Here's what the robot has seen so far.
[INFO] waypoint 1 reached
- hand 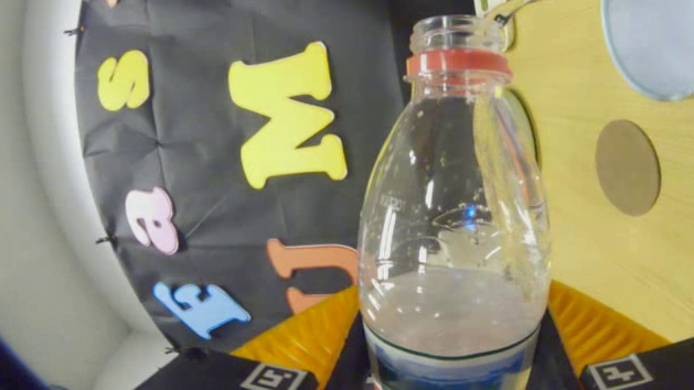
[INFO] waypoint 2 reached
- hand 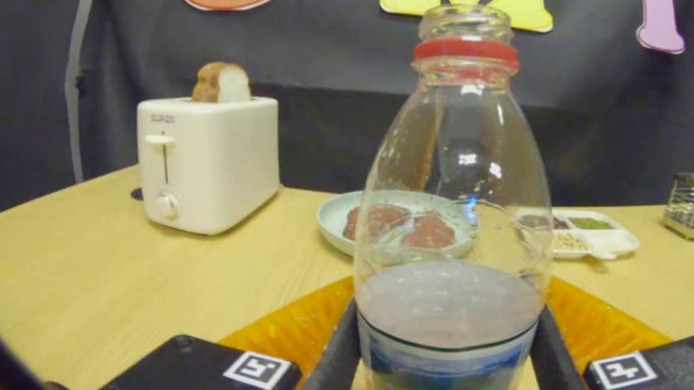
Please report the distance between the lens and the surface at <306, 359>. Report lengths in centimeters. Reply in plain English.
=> From where the picture was taken, the surface at <306, 359> is about 9.3 cm away.
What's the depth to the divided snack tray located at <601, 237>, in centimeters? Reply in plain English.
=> Measured from the camera, the divided snack tray located at <601, 237> is 38.4 cm away.
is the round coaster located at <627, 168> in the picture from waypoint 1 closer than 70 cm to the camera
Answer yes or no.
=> Yes
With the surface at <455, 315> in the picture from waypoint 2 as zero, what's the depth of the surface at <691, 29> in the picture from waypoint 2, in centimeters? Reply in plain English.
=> Along the optical axis, the surface at <691, 29> in the picture from waypoint 2 is offset behind the surface at <455, 315> in the picture from waypoint 2 by 40.9 cm.
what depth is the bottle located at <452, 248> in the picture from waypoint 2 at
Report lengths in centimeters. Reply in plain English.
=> The distance from the camera to the bottle located at <452, 248> in the picture from waypoint 2 comes out to 8.6 cm.
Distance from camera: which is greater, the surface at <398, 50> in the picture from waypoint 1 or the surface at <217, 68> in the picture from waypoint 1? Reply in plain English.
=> Measured from the camera, the farther of the surface at <398, 50> in the picture from waypoint 1 and the surface at <217, 68> in the picture from waypoint 1 is the surface at <217, 68> in the picture from waypoint 1.
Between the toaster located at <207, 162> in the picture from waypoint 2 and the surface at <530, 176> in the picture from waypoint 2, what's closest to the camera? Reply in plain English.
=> Weighing the toaster located at <207, 162> in the picture from waypoint 2 against the surface at <530, 176> in the picture from waypoint 2 for camera distance, the nearer is the surface at <530, 176> in the picture from waypoint 2.
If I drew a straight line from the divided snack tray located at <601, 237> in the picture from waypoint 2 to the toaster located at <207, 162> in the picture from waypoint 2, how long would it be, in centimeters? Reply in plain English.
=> A string stretched from the divided snack tray located at <601, 237> in the picture from waypoint 2 to the toaster located at <207, 162> in the picture from waypoint 2 would measure 48.7 cm.
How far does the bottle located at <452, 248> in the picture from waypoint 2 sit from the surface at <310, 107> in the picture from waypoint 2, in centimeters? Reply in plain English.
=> The segment joining the surface at <310, 107> in the picture from waypoint 2 and the bottle located at <452, 248> in the picture from waypoint 2 has a length of 57.6 cm.
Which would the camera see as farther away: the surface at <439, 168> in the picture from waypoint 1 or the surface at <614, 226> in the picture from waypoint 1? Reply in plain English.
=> Seen from the camera, of the surface at <439, 168> in the picture from waypoint 1 and the surface at <614, 226> in the picture from waypoint 1 the further one is the surface at <614, 226> in the picture from waypoint 1.
